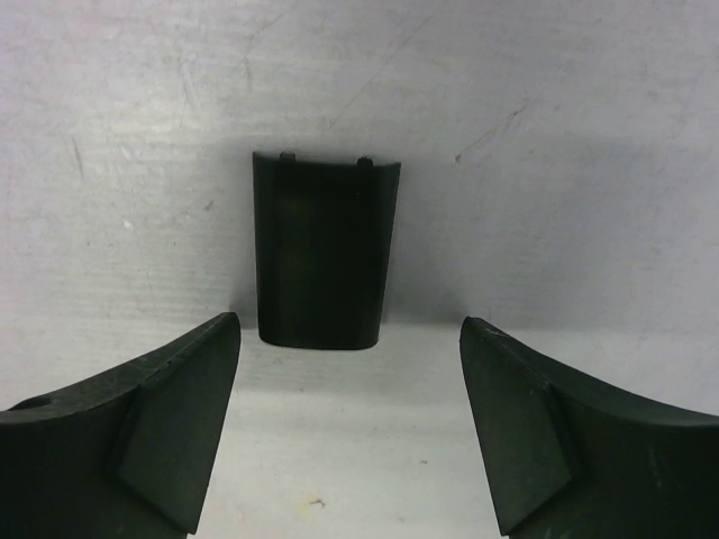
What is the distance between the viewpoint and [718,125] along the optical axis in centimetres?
11.4

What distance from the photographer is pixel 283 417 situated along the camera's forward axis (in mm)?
181

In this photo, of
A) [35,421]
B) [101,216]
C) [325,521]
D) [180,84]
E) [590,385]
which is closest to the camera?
[35,421]

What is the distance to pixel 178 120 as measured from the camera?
112 millimetres

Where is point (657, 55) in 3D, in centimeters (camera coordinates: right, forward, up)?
(7.2, 10.4, 5.1)

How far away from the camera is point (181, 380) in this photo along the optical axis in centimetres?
9.8

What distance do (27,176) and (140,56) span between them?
5.0 cm

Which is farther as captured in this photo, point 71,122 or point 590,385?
point 71,122

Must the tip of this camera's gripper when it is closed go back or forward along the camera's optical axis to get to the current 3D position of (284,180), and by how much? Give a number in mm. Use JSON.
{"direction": "back", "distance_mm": 34}

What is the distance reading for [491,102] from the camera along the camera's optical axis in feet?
0.362

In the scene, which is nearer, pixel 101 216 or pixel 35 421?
pixel 35 421

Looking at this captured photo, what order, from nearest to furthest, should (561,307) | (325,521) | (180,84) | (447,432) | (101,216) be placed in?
(180,84) < (101,216) < (561,307) < (447,432) < (325,521)

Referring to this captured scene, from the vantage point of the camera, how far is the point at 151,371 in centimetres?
9.2

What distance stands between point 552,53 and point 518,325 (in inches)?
3.42

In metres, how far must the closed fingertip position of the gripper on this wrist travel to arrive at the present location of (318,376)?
0.031

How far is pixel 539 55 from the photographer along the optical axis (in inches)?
4.10

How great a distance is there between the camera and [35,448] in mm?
54

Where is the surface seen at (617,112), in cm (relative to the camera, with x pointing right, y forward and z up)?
(6.6, 11.2, 4.0)

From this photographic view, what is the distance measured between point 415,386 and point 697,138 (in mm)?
119

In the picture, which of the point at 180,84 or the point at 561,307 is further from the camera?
the point at 561,307

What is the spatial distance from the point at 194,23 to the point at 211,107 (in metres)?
0.019

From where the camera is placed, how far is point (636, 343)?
15.9 centimetres

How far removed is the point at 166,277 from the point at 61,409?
0.253ft

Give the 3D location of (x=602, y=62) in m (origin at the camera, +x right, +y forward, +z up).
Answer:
(0.059, 0.105, 0.049)

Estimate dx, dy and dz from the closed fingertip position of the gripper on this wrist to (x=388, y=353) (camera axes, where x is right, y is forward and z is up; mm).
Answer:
(14, 11, -12)

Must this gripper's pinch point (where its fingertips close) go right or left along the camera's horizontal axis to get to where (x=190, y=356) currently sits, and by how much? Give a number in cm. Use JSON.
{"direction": "left", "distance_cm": 3.6}

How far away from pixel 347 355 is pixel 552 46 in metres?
0.113
